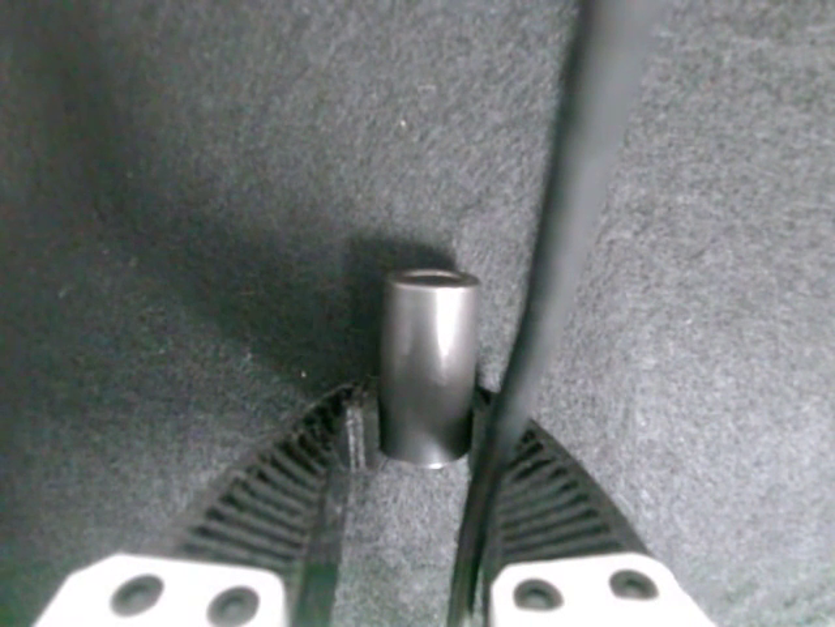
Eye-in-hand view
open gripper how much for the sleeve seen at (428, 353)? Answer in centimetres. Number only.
2.1

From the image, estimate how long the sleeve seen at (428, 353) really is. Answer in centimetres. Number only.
4.4

